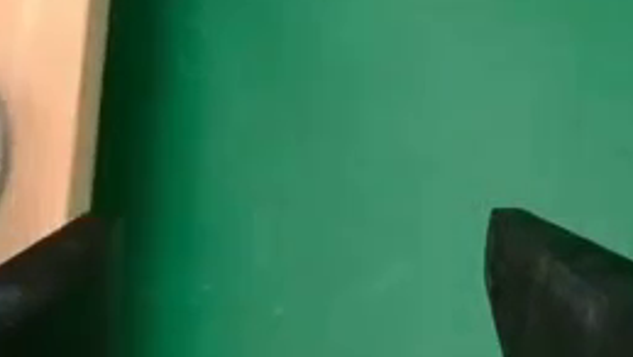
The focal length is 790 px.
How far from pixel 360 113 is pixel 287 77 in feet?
0.108

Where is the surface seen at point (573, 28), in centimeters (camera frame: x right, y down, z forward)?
(7.7, -4.6, 24.8)

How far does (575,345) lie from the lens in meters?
0.091

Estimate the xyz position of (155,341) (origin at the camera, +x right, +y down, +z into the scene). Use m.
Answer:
(-0.057, 0.056, 0.276)

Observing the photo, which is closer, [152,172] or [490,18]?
[490,18]

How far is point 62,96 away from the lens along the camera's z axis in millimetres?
266

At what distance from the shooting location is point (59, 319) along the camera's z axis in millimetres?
85

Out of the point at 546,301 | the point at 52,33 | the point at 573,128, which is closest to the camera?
the point at 546,301

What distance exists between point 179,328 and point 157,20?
0.126 meters

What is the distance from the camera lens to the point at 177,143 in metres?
0.296

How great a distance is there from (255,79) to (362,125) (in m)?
0.048

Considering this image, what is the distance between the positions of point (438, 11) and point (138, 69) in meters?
0.123

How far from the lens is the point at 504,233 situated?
10.7cm

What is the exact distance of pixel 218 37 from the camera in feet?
0.991

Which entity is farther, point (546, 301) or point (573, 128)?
point (573, 128)

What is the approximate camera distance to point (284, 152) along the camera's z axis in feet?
0.907

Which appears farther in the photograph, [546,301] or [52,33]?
[52,33]

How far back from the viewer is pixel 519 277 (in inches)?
4.00

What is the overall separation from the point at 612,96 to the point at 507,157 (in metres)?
0.034

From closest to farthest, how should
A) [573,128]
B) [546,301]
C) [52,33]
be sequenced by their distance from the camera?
[546,301] → [573,128] → [52,33]

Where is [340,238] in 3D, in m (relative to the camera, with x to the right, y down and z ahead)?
(0.007, 0.019, 0.259)

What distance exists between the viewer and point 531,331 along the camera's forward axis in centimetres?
9.9

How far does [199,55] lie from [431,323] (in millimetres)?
135
